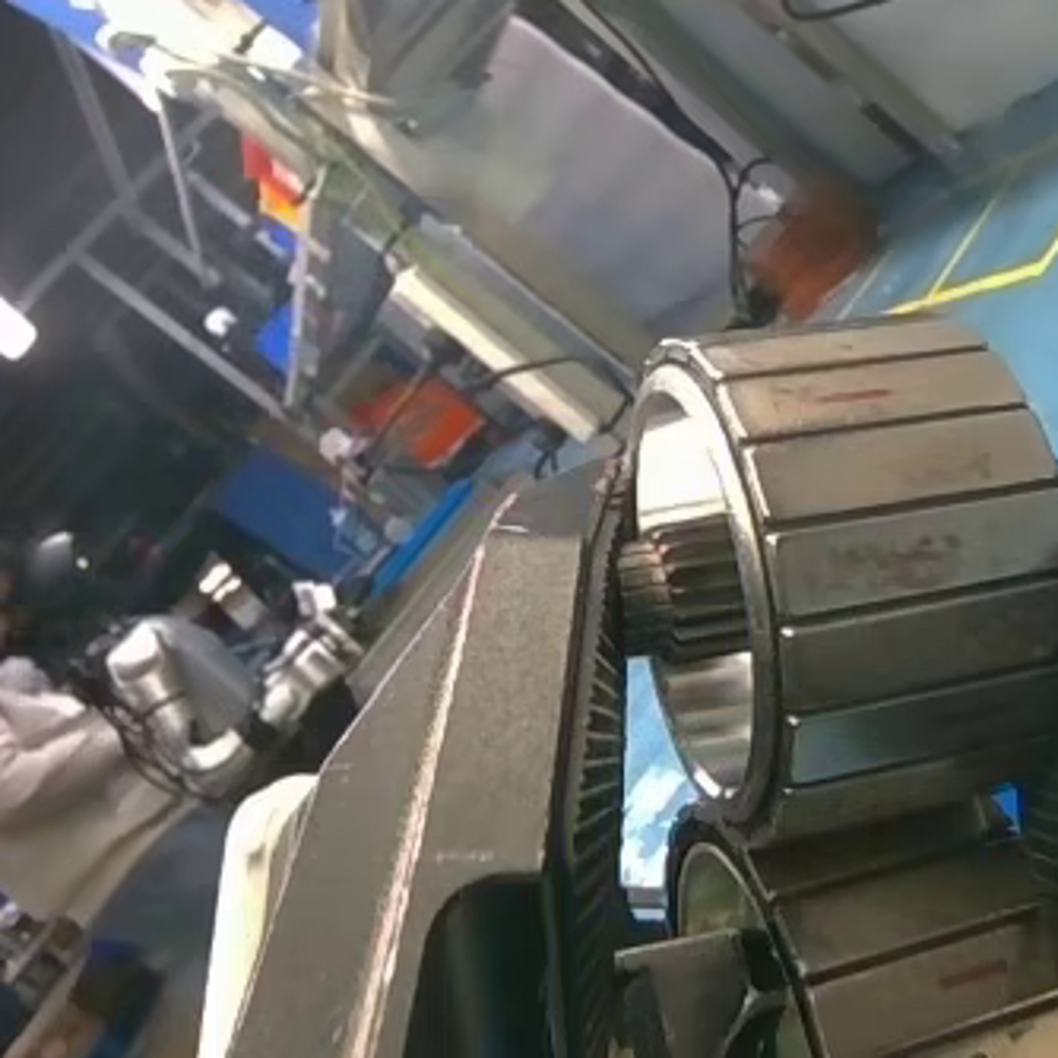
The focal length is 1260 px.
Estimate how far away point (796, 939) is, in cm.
8.5
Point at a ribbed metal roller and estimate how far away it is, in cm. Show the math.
Pixel: (869, 464)
Edge pixels: (829, 329), (890, 813)
Span in the image = sqrt((890 - 829)**2 + (813 - 329)**2) = 488 px
True span ~ 3.3 cm
Depth = focal length * true span / span in the image = 1260 * 3.3 / 488 = 8.5 cm
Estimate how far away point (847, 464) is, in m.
0.082
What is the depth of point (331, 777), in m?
0.068
